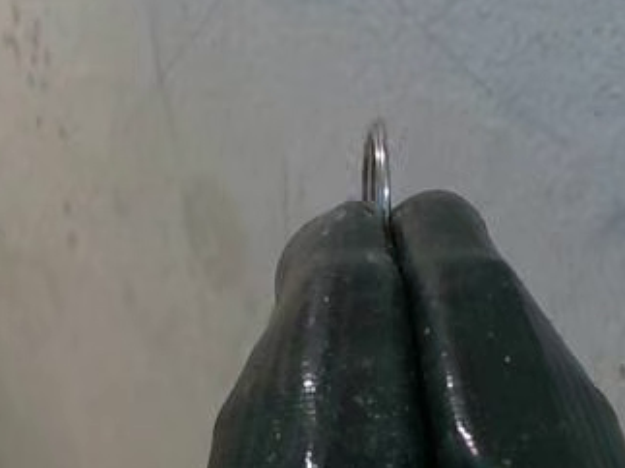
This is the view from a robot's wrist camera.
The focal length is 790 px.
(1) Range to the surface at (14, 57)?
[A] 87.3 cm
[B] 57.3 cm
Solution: [B]
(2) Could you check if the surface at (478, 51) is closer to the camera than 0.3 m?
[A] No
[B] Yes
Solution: [B]
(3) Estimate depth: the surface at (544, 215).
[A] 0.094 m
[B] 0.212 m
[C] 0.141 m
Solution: [B]
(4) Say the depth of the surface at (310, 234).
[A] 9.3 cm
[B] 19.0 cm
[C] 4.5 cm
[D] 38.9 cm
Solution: [A]
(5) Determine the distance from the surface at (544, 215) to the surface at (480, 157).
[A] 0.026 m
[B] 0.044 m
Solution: [A]
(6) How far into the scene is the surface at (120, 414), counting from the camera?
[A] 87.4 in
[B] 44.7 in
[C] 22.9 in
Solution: [C]
